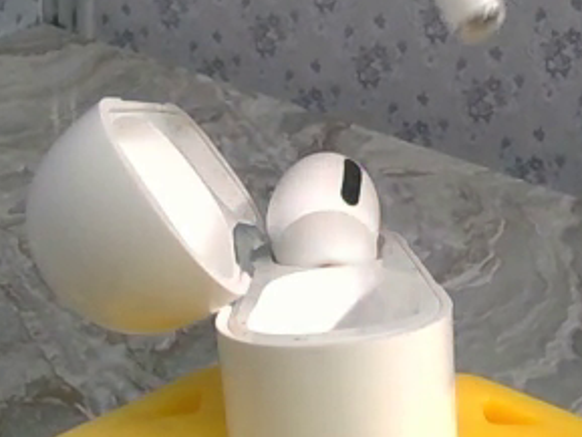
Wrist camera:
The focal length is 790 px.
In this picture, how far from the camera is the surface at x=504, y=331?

Approximately 51.5 centimeters.

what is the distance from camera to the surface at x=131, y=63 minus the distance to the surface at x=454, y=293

The gap is 22.8 centimeters.

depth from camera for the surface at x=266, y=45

Looks like 74.0 centimeters.

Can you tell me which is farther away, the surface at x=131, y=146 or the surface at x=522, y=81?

My answer is the surface at x=522, y=81.

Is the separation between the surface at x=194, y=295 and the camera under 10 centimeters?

yes

